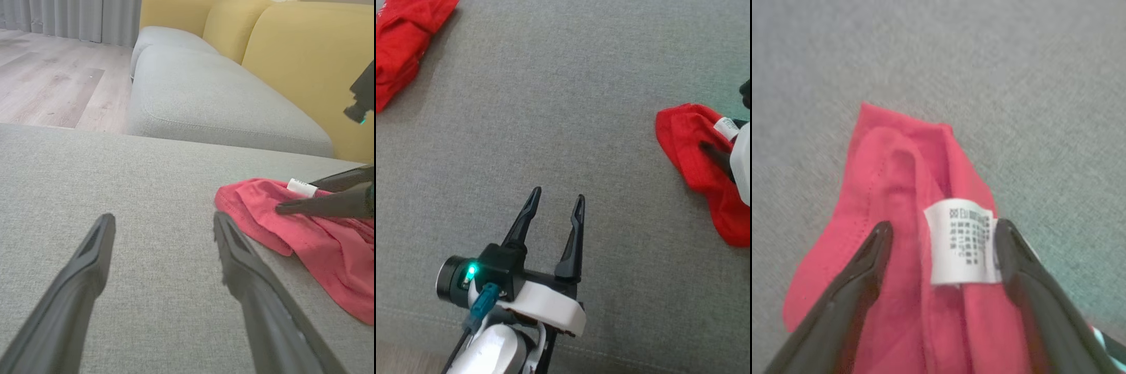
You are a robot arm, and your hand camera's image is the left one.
Query: Depth reading at the white label located at (300, 187) in cm? A rough figure will do. Say it as you would aloud.
Result: Twenty-six centimetres
Query: Let me check the distance from the white label located at (300, 187) to the spot at pixel (72, 202). In cm, please. A rough figure will do. Say it as you would aloud.
Result: Twenty-three centimetres
Query: Tell me how far into the scene the spot at pixel (72, 202) sits, measured from the camera. In cm, please. A rough figure will do. Say it as you would aloud.
Result: Twenty-five centimetres
Query: depth from camera for the spot at pixel (101, 101)
In cm, please. A rough figure will do. Say it as you would aloud.
Result: One hundred fifty-five centimetres
Query: From the camera, how far is the spot at pixel (312, 256) in cm? A rough figure will do. Say it as you would aloud.
Result: Twenty-three centimetres
